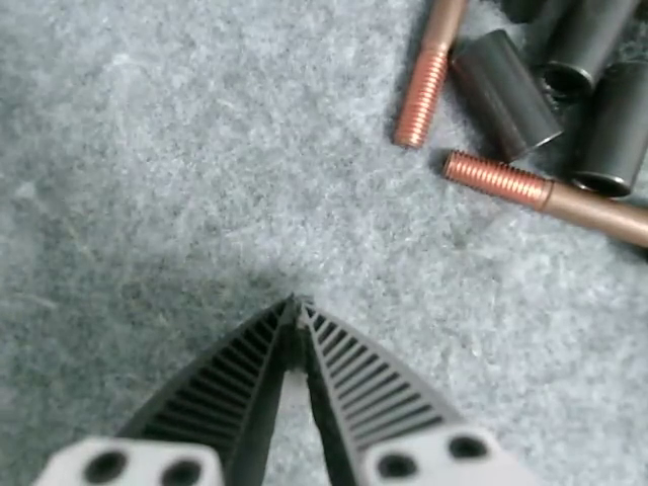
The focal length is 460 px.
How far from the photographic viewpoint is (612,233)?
0.416ft

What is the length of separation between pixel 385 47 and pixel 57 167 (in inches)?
4.05

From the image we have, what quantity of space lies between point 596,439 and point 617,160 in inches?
3.02

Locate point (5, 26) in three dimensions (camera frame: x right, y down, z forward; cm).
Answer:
(-9.7, -6.6, 13.8)

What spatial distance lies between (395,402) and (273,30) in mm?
109

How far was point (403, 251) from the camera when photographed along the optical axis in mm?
131

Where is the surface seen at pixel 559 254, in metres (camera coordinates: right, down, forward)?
(0.067, 0.003, 0.130)

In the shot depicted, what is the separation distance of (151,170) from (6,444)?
0.292 ft

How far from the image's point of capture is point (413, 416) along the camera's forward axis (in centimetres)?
8.4

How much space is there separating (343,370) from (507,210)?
7.0 cm

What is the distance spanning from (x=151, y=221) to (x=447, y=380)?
96 millimetres

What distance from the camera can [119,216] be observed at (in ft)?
0.44

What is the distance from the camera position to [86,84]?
0.14m

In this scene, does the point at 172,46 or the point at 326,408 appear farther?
the point at 172,46

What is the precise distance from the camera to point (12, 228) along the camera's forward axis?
0.13m

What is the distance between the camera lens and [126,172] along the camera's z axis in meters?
0.14

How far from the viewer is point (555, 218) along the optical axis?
13.1 centimetres

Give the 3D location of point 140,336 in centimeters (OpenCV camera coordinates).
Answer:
(-5.3, 2.7, 13.2)

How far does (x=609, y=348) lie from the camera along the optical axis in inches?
5.06

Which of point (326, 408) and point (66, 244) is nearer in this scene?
point (326, 408)
